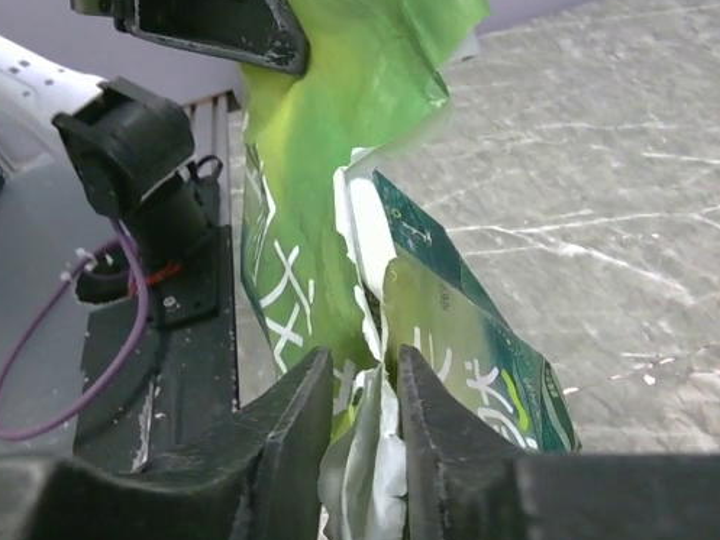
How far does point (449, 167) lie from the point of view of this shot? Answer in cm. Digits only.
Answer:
53.0
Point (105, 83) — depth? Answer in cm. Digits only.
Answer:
44.5
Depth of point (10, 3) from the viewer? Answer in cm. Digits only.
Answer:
64.7
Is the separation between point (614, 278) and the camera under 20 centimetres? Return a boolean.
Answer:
false
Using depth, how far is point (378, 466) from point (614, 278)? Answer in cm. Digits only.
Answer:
33.0
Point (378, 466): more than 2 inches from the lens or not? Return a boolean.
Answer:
true
